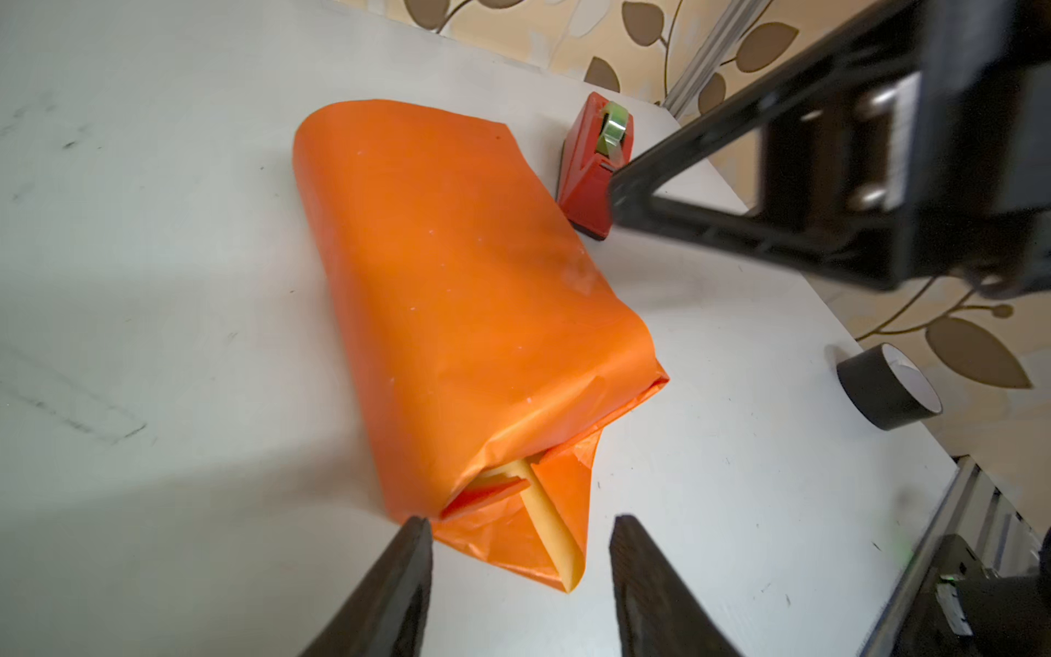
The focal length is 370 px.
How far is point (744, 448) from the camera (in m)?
0.321
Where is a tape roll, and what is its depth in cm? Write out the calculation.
Pixel: (888, 388)
Edge pixels: (855, 405), (920, 372)
Size in the image = √((920 − 855)² + (405 − 372)²) = 73 px
Actual size ≈ 8.7 cm
Depth = focal length × actual size ÷ size in the image = 370 × 8.7 ÷ 73 = 44.1 cm
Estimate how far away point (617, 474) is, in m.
0.252
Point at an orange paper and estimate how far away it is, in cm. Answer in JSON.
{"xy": [501, 357], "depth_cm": 15.7}
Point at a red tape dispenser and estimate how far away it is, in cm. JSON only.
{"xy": [604, 135], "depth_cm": 37.9}
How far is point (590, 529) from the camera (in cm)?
22.4
